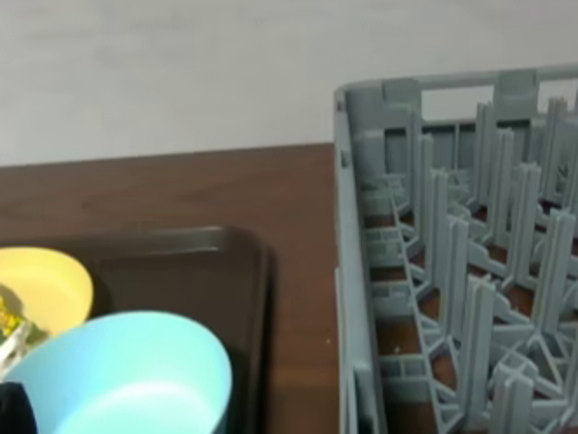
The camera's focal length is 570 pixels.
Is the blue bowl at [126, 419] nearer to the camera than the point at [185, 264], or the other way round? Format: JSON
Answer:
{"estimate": "blue bowl at [126, 419]"}
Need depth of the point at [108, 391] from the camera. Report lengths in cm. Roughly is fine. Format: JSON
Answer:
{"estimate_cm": 31}
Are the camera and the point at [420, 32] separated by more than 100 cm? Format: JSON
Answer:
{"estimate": false}
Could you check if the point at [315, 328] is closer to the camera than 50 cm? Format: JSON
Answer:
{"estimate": true}
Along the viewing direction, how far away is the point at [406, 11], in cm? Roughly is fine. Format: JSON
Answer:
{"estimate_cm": 54}
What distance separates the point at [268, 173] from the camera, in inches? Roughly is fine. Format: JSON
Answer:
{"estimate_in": 22}
